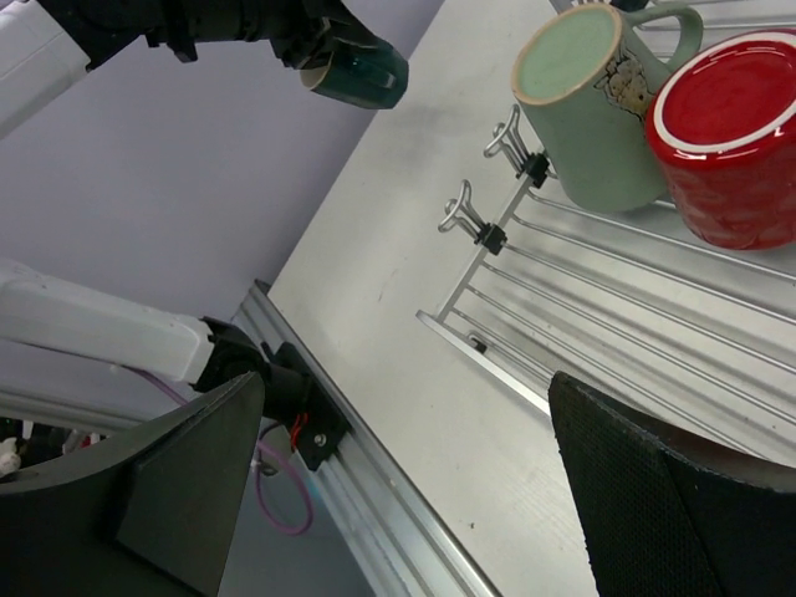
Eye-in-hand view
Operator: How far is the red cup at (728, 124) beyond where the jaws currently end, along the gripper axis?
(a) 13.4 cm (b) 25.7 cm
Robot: (a)
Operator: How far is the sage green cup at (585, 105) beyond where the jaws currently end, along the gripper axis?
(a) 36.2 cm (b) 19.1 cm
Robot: (b)
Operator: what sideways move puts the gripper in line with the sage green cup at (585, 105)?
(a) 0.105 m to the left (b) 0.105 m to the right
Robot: (b)
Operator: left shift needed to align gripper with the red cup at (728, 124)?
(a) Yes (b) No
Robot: (b)
